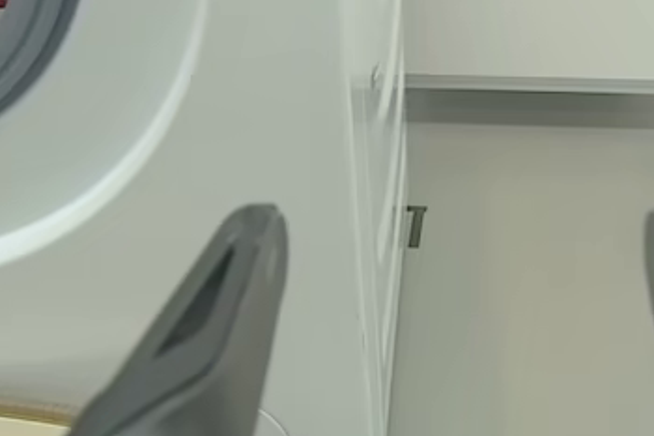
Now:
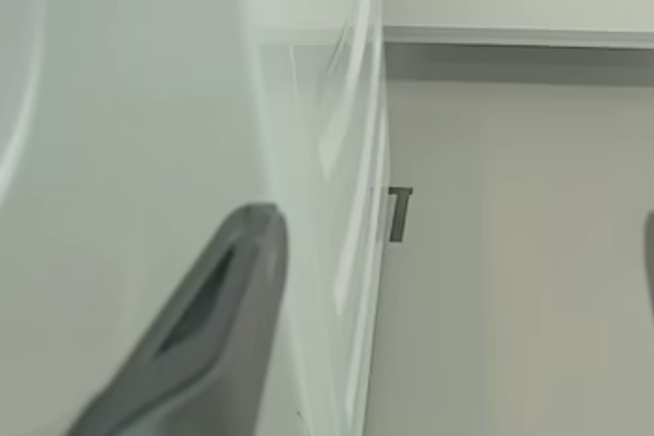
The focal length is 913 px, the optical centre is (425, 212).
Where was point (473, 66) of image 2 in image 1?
[479, 111]
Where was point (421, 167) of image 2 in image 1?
[434, 191]
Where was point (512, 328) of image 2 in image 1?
[516, 315]
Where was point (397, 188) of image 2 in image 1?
[413, 206]
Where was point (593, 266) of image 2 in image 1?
[584, 269]
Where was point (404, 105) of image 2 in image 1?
[419, 141]
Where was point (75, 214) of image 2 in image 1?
[209, 152]
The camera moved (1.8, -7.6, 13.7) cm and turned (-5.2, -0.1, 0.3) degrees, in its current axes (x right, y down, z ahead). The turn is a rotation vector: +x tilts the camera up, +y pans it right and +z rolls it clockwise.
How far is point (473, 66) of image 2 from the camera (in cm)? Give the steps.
Match in image 1: (479, 111)
Lens distortion: small
Corrected for the turn = (479, 111) rotated by (5.2, 0.1, -0.3) degrees = (481, 26)
Parallax in y = 26 - 66 = -40 px
Pixels from centre = 26 - 212 = -186 px
Depth = (focal length * move down - pixels from centre * move ahead) / parallax = (913 * (-7.6) - (-186) * 13.7) / (-40) = (-6938.8 - (-2548.2)) / (-40) = -4390.6 / (-40) = 109.8 cm
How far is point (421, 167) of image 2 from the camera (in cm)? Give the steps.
Match in image 1: (434, 191)
Lens distortion: small
Corrected for the turn = (434, 191) rotated by (5.2, 0.1, -0.3) degrees = (435, 108)
Parallax in y = 108 - 167 = -59 px
Pixels from centre = 108 - 212 = -104 px
Depth = (focal length * move down - pixels from centre * move ahead) / parallax = (913 * (-7.6) - (-104) * 13.7) / (-59) = (-6938.8 - (-1424.8)) / (-59) = -5514 / (-59) = 93.5 cm
